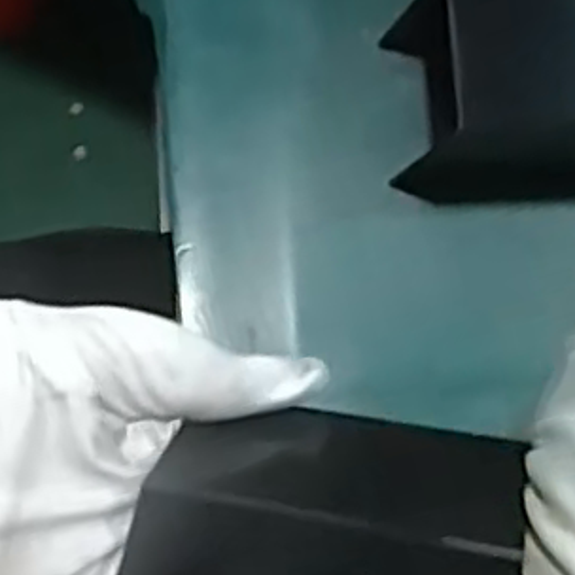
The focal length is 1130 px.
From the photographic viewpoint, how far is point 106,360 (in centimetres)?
28.9

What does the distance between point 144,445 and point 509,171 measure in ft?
0.553

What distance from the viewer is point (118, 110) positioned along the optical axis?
1.159 metres

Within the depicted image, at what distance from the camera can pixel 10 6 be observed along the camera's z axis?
3.666 ft

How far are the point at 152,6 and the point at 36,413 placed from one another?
19.4 centimetres

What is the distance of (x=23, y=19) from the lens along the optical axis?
1.127m

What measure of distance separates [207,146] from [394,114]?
6.9cm

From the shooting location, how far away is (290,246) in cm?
40.3

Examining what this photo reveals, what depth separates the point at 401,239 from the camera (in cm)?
40.7

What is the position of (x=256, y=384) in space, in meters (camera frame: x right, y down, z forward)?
(-0.009, 0.027, 0.309)

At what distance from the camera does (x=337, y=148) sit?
0.410 metres

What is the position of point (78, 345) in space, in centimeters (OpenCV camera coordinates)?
(-5.4, 1.5, 28.9)

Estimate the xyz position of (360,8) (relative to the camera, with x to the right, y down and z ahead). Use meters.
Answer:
(0.025, -0.100, 0.419)

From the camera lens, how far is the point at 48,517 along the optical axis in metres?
0.284

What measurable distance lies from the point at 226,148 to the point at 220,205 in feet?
0.067

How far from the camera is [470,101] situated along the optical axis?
360mm
